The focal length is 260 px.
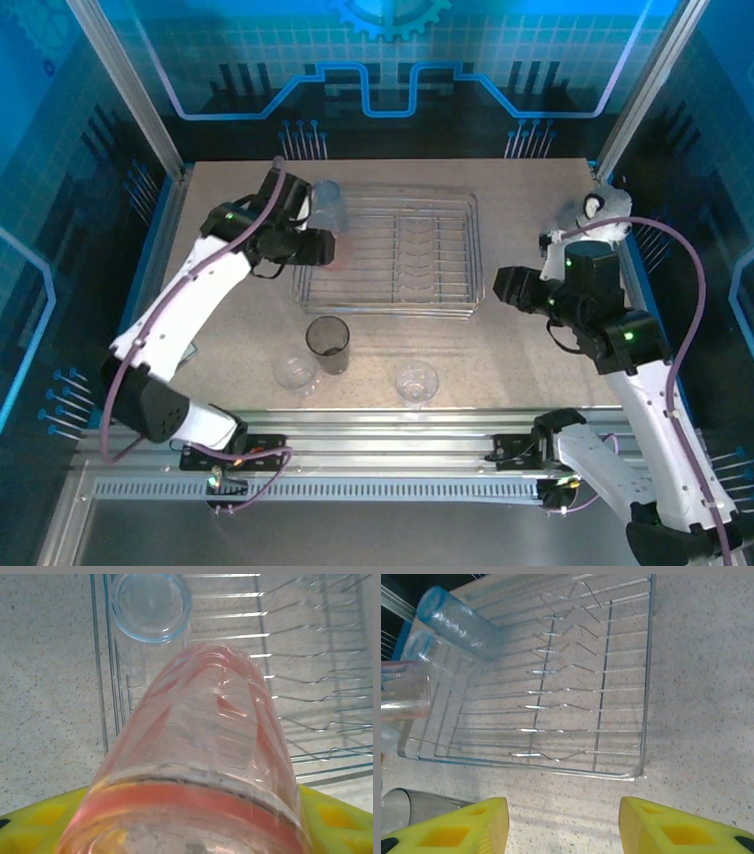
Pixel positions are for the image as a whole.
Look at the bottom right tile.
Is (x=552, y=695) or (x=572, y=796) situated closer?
(x=572, y=796)

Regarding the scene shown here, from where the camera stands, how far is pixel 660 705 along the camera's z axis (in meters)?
0.360

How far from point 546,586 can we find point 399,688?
37.3 cm

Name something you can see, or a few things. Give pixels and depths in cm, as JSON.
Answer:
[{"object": "red-pink cup", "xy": [385, 692], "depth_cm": 32.2}]

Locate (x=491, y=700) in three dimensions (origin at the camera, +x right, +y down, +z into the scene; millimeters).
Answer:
(-154, -28, 518)

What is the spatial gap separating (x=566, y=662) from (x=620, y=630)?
103mm

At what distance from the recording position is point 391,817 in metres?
0.347

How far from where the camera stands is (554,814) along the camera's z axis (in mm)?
378

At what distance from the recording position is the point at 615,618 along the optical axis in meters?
0.444

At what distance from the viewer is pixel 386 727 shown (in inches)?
23.95

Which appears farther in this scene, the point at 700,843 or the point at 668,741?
the point at 668,741

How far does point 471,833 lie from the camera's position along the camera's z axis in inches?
2.59

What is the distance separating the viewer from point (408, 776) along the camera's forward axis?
560 millimetres

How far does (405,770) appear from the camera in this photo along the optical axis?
1.878 ft

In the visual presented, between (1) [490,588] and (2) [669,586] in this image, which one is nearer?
(2) [669,586]

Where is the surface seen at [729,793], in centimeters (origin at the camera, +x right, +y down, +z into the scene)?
(18.0, 8.9, 29.2)

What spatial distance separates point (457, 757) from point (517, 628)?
293 mm

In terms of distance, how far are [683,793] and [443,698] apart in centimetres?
53.2
